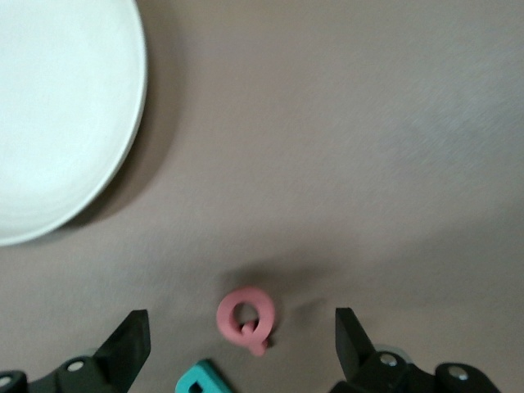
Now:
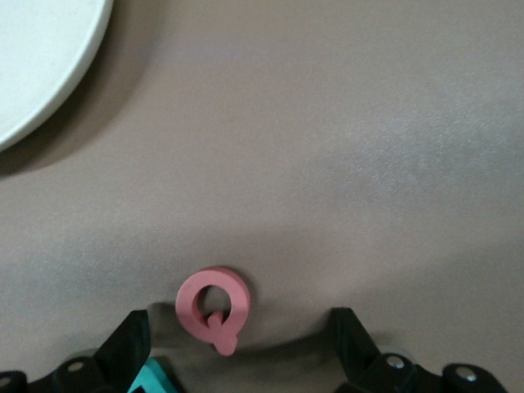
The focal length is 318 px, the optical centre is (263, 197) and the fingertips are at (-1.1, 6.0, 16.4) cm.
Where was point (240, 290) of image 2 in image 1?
[266, 303]
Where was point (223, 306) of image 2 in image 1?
[254, 317]
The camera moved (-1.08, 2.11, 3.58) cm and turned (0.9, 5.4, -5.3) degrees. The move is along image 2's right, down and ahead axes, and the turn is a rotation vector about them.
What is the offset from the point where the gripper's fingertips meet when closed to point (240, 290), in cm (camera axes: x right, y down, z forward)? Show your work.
Match in image 1: (266, 303)
Lens distortion: small
Corrected for the turn = (266, 303) rotated by (-0.9, -5.4, 5.3) degrees = (226, 308)
Parallax in y = 308 - 290 = 18 px
Pixels from centre = 308 - 197 = 111 px
Depth = (focal length × move down - pixels from centre × move ahead) / parallax = (318 × 2.11 - 111 × 3.58) / 18 = (670.98 - 397.38) / 18 = 273.6 / 18 = 15.2 cm
Right of the camera = (x - centre x) × depth / focal length = (240 - 263) × 15.2 / 318 = -1.1 cm
Down from the camera = (y - centre y) × depth / focal length = (290 - 197) × 15.2 / 318 = 4.4 cm
From the fingertips = (right, down, depth) - fingertips = (-1.1, 4.4, 15.2) - (-1.1, 6.0, 16.4) = (0.0, -1.6, -1.2) cm
Between the fingers? maybe
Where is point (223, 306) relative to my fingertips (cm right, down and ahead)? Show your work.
Match in image 1: (254, 317)
Lens distortion: small
Corrected for the turn = (254, 317) rotated by (-0.9, -5.4, 5.3) degrees = (212, 321)
Parallax in y = 321 - 306 = 15 px
Pixels from centre = 321 - 197 = 124 px
Depth = (focal length × move down - pixels from centre × move ahead) / parallax = (318 × 2.11 - 124 × 3.58) / 15 = (670.98 - 443.92) / 15 = 227.06 / 15 = 15.1 cm
Right of the camera = (x - centre x) × depth / focal length = (223 - 263) × 15.1 / 318 = -1.9 cm
Down from the camera = (y - centre y) × depth / focal length = (306 - 197) × 15.1 / 318 = 5.2 cm
From the fingertips = (right, down, depth) - fingertips = (-1.9, 5.2, 15.1) - (-1.1, 6.0, 16.4) = (-0.8, -0.8, -1.3) cm
Between the fingers? yes
